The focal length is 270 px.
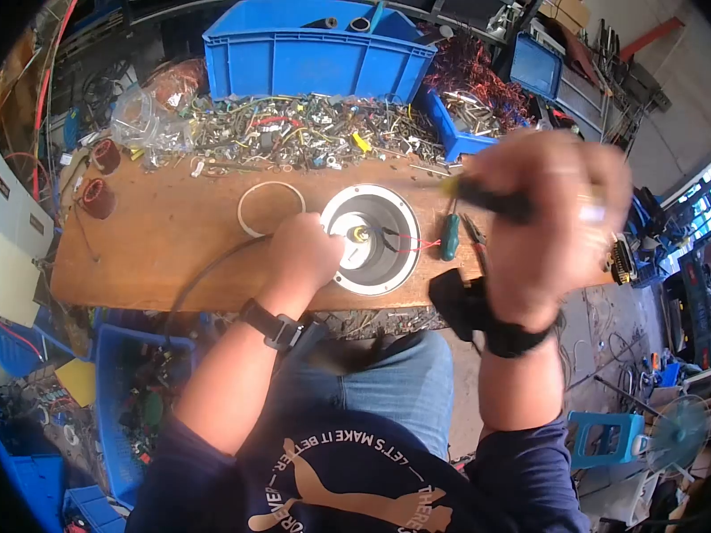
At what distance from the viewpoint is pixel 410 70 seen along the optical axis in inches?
18.47

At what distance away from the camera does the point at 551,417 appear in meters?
0.191

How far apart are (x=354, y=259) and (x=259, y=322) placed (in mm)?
198

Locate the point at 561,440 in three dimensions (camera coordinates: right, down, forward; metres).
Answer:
(0.206, 0.179, 0.173)

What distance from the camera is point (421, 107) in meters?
0.546

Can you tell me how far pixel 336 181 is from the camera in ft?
1.526

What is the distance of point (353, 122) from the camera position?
496 mm

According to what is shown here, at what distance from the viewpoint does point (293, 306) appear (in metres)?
0.264

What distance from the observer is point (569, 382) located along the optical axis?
1195 millimetres

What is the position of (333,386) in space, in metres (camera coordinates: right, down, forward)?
(-0.045, 0.234, 0.496)

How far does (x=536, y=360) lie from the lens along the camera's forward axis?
6.73 inches

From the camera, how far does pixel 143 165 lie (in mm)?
377

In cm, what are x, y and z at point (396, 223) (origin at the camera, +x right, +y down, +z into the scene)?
(5.7, -6.1, 37.7)
